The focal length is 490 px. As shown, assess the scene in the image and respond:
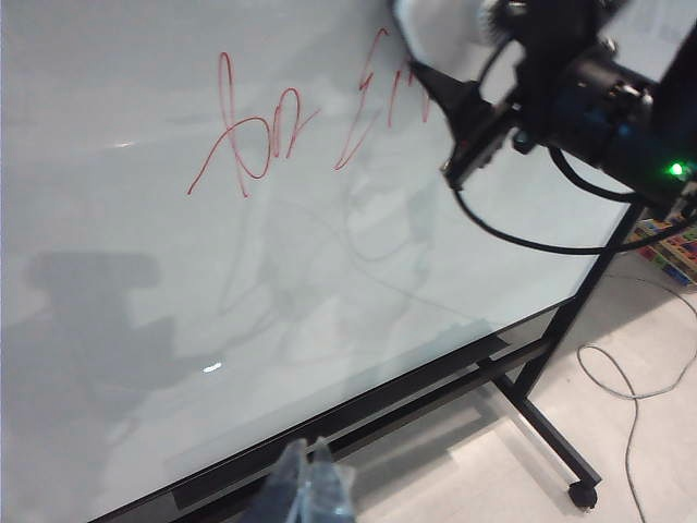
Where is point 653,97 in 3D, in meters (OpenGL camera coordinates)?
(0.163, 0.091, -0.274)

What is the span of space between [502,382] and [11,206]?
4.284ft

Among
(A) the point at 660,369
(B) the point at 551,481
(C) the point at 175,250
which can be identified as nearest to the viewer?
(C) the point at 175,250

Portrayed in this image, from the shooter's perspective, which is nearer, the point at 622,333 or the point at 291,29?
the point at 291,29

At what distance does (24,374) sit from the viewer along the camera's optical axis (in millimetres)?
399

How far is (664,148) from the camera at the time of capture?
26.9 centimetres

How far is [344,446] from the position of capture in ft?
2.782

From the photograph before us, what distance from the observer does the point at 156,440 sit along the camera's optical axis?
0.549m

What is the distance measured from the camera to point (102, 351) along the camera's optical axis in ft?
1.408

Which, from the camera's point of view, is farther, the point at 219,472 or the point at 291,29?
the point at 219,472

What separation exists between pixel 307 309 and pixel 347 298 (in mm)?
55

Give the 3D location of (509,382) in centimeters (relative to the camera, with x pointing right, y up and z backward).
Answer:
(42.1, -33.5, -138.1)

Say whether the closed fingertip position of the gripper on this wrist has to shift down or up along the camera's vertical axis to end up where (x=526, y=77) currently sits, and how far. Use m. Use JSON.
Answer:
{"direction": "up", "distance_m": 0.149}

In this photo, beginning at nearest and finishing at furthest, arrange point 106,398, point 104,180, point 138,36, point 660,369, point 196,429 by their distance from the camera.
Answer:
1. point 138,36
2. point 104,180
3. point 106,398
4. point 196,429
5. point 660,369

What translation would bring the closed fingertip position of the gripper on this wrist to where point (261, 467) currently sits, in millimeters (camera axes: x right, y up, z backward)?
(-121, -240, -578)

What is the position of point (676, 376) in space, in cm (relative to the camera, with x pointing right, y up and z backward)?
(107.0, -38.1, -166.6)

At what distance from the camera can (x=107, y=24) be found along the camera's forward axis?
285 mm

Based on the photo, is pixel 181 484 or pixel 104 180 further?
pixel 181 484

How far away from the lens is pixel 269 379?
0.600 meters

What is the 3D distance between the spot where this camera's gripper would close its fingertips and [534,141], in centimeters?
28.3

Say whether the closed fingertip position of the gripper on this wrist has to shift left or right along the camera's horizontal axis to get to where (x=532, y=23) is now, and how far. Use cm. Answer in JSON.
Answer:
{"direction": "right", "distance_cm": 10.2}

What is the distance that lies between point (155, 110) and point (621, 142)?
289mm

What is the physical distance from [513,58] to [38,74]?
40.0cm

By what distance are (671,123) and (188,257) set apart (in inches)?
13.87

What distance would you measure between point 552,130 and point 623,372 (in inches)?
62.88

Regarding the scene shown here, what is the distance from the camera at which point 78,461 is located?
0.497 meters

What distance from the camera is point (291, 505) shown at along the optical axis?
0.262 ft
